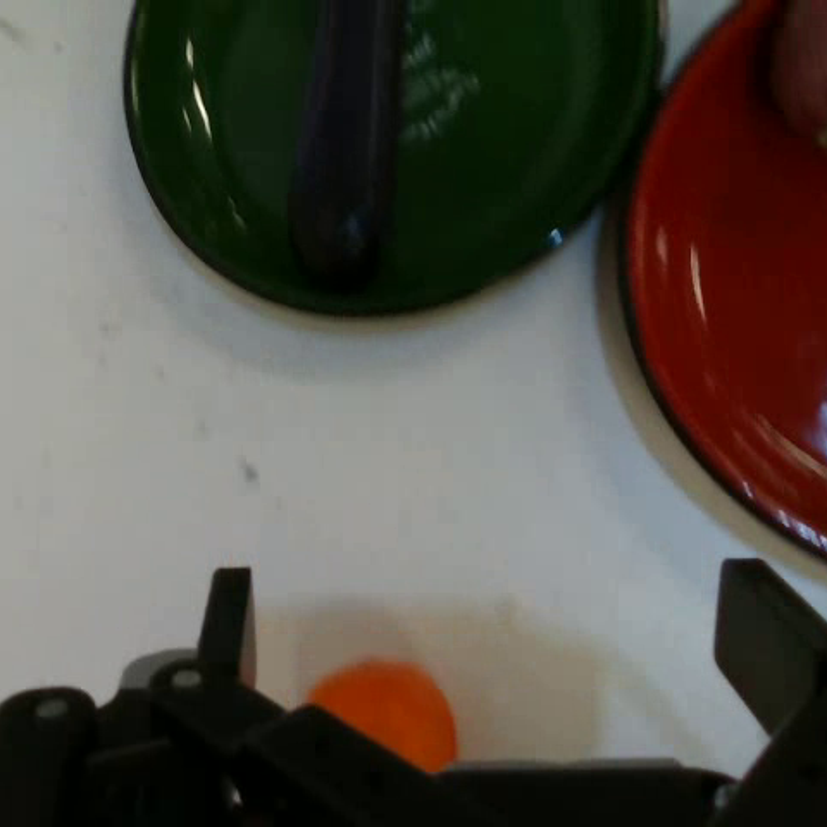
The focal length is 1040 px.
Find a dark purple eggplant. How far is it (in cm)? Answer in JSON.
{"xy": [343, 145], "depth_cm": 42.4}
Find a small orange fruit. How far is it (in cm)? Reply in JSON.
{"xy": [383, 708], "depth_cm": 37.1}
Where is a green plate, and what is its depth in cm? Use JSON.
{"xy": [495, 207], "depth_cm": 43.8}
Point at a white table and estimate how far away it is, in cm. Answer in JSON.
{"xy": [81, 448], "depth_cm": 47.7}
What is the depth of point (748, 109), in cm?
40.9
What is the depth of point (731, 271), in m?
0.41
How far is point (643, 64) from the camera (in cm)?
41.2
